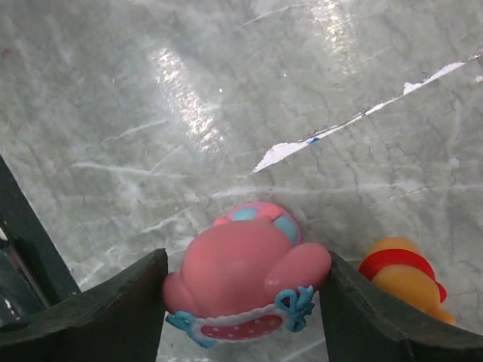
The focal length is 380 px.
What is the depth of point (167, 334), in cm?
18.1
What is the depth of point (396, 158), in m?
0.15
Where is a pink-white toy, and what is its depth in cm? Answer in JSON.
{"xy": [245, 282], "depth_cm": 11.1}
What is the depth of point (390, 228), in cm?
15.5
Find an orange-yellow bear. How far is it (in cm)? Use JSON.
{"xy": [394, 264], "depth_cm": 12.5}
